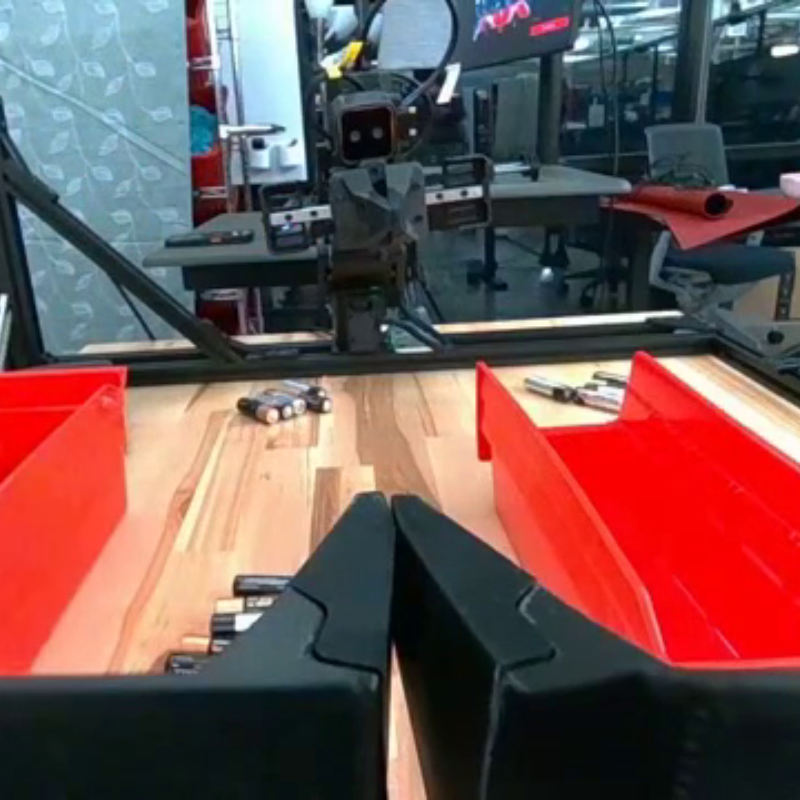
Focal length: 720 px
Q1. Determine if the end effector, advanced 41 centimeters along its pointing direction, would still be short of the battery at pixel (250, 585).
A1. nope

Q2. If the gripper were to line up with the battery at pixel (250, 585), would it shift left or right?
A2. left

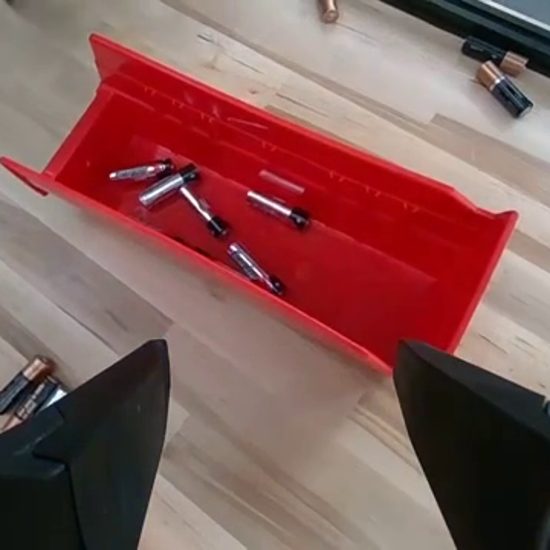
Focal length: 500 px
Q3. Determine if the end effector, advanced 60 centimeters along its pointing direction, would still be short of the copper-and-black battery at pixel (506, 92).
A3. nope

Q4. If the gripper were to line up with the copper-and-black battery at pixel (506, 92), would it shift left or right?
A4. right

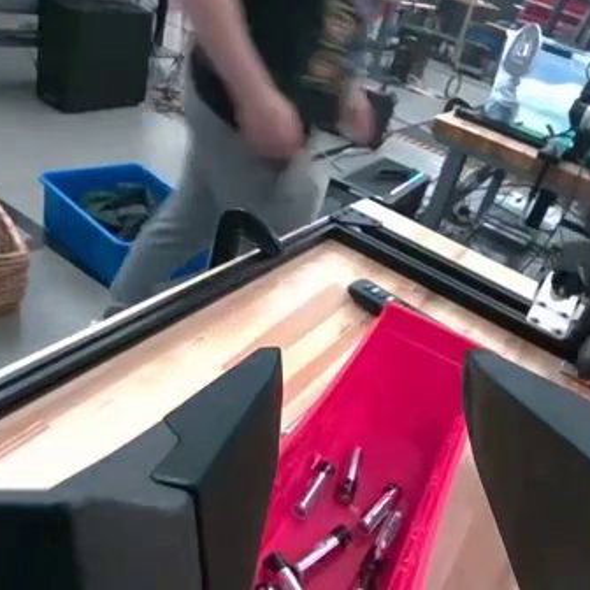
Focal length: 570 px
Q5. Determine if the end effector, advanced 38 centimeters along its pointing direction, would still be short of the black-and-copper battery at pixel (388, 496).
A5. nope

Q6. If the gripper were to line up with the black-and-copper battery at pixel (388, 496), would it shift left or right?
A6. right

